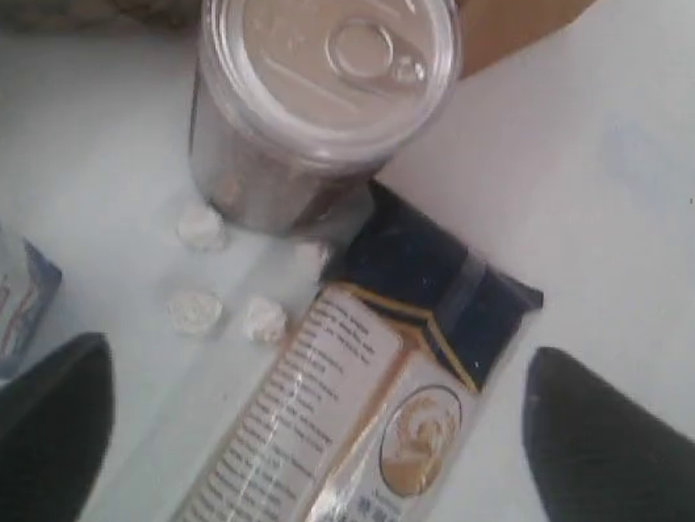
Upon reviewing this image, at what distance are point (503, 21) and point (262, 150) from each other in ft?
0.43

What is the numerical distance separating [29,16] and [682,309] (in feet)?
1.07

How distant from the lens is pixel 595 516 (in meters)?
0.09

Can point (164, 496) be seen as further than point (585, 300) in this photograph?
No

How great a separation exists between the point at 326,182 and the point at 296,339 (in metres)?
0.09

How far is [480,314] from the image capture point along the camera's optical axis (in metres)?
0.28

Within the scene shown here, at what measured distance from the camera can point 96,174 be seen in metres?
0.26

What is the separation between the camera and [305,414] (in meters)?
0.24

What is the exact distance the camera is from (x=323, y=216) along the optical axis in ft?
0.91

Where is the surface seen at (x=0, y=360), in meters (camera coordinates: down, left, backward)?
(0.032, 0.112, -0.210)

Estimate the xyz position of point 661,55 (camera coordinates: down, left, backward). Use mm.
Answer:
(-111, -169, -352)

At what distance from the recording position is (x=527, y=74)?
12.93 inches

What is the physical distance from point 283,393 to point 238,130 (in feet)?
0.37

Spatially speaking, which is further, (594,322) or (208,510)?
(594,322)

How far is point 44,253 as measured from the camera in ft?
0.84

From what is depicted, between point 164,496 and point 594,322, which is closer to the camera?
point 164,496

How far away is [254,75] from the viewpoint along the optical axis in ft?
0.54

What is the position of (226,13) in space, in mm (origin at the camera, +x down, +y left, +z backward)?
(-63, 31, -163)

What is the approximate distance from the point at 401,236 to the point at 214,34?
0.425 feet

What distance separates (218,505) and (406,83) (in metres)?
0.16

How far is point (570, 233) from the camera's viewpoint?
0.32 metres
